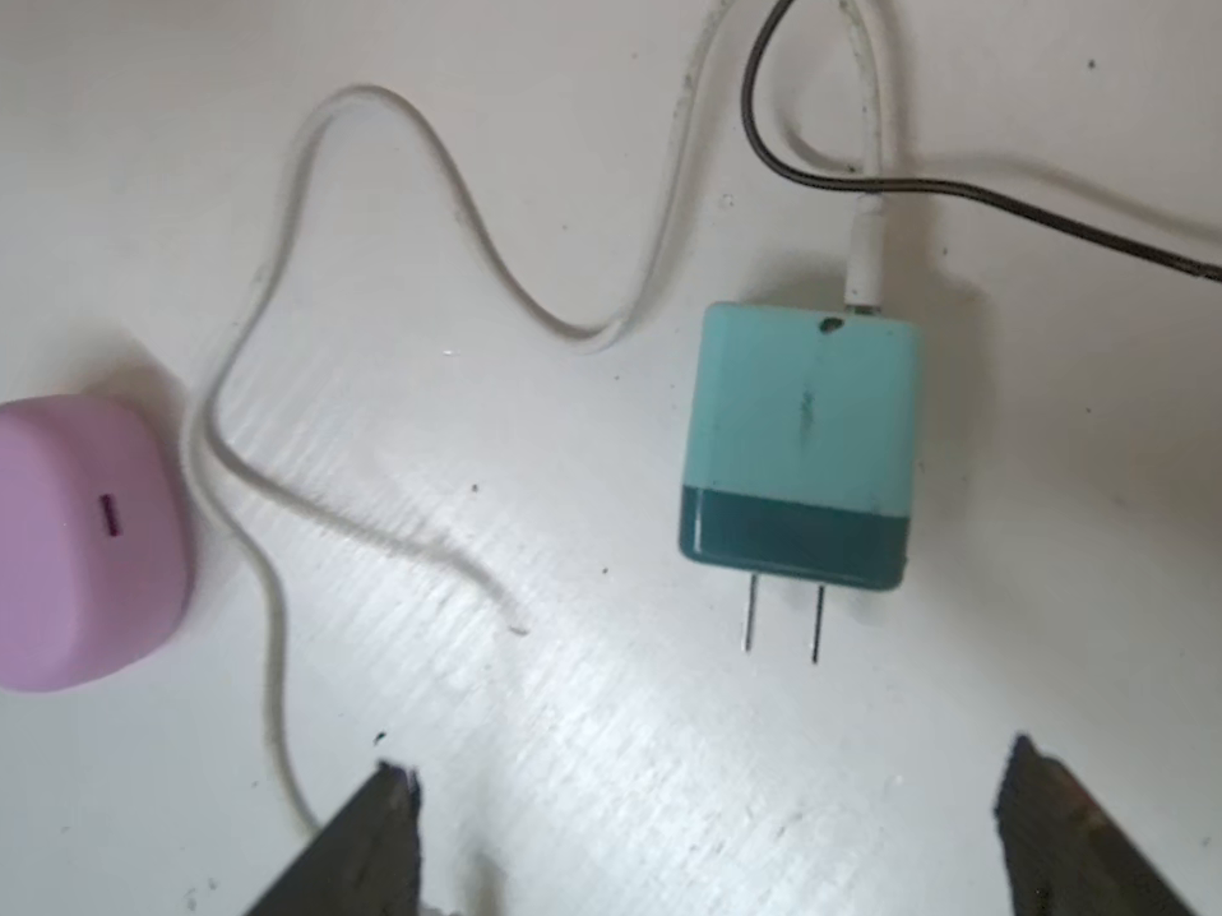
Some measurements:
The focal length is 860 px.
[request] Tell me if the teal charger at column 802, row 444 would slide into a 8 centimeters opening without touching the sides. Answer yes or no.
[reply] yes
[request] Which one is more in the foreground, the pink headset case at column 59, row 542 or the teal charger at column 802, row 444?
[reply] the teal charger
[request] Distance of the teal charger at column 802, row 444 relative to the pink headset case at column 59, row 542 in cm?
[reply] 15.6 centimeters
